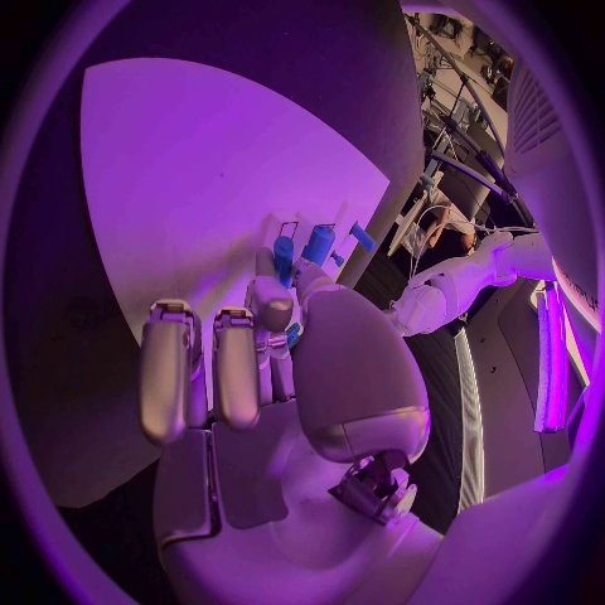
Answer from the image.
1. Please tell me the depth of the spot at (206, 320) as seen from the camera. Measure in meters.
0.137 meters
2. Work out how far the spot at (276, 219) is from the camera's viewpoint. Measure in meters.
0.121 meters
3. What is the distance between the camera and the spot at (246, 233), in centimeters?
11.5 centimeters
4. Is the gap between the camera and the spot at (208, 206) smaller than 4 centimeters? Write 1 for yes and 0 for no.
0
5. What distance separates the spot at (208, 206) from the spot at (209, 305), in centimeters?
7.0 centimeters
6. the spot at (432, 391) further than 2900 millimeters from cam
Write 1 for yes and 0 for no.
0
